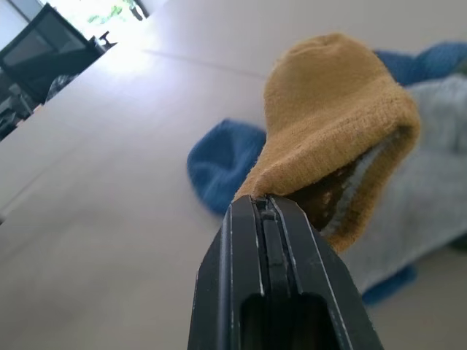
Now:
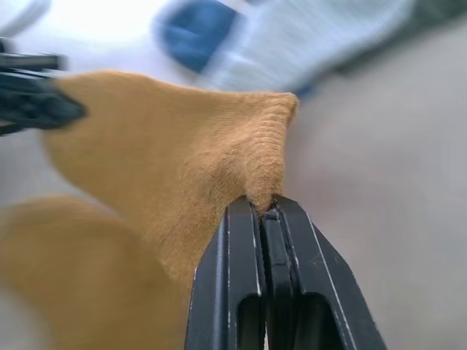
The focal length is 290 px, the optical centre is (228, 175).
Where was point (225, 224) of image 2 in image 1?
on the gripper
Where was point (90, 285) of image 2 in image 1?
out of view
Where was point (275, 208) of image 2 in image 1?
on the gripper
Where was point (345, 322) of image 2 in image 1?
on the gripper
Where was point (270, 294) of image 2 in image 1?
on the gripper
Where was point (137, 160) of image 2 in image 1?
out of view
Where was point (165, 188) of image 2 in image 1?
out of view
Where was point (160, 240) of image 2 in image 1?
out of view
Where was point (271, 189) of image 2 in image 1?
moved
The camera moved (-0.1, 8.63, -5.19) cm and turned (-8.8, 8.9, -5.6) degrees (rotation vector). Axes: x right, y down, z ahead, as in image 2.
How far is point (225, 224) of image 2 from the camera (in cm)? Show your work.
Match in image 1: it moves with the camera, so can't triangulate
Estimated depth ≈ 7.3 cm
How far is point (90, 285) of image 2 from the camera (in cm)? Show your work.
Match in image 1: out of view, so can't triangulate
Estimated depth ≈ 16.3 cm
